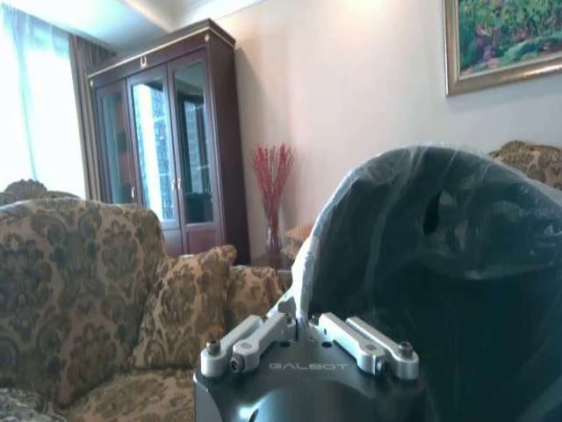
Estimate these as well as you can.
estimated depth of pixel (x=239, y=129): 2.8 metres
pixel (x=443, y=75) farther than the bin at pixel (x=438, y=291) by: 1.9 metres
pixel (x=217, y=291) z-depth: 1.2 metres
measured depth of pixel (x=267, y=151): 2.6 metres
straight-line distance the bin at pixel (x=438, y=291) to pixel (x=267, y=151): 2.3 metres
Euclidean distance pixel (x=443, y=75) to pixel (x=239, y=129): 1.8 metres
